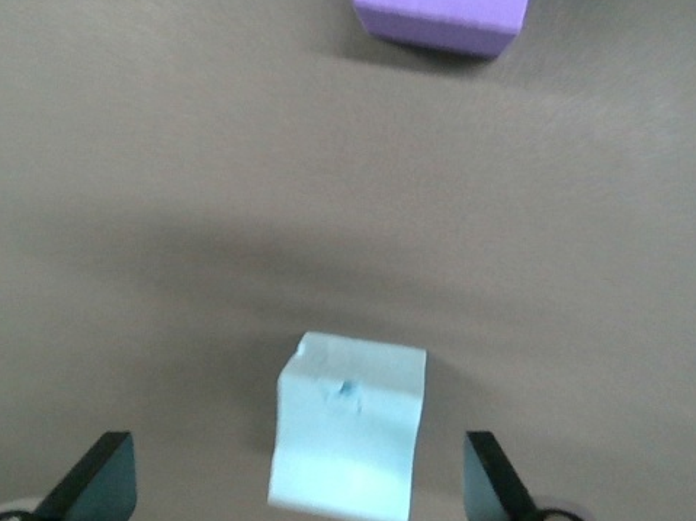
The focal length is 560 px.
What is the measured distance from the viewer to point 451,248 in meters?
0.277

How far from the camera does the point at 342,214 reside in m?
0.280

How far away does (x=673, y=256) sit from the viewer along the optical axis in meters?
0.265

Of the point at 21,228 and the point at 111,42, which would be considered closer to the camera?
the point at 111,42

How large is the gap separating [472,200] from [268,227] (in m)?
0.102

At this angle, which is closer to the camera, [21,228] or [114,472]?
[114,472]

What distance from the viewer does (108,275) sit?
0.302 m

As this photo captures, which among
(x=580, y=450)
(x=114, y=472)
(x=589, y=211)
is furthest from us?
(x=580, y=450)

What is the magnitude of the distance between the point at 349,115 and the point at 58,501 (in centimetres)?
20.6

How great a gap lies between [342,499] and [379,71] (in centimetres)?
19.4

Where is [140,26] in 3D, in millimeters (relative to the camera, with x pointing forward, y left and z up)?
(275, 104, 117)

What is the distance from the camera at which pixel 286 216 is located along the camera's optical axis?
28.4 centimetres

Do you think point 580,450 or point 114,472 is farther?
point 580,450

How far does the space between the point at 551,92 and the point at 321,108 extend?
0.106m

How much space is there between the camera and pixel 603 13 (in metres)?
0.250

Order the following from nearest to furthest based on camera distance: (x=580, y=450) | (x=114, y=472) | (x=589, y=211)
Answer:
(x=114, y=472) → (x=589, y=211) → (x=580, y=450)

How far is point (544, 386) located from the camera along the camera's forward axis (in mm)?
284

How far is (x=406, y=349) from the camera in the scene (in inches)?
11.36

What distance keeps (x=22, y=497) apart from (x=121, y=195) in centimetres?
20.2

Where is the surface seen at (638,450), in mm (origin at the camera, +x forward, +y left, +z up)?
(284, -144, -94)

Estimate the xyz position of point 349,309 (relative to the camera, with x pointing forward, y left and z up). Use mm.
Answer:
(289, 0, -25)

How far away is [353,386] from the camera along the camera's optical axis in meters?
0.232

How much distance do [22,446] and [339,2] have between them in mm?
310
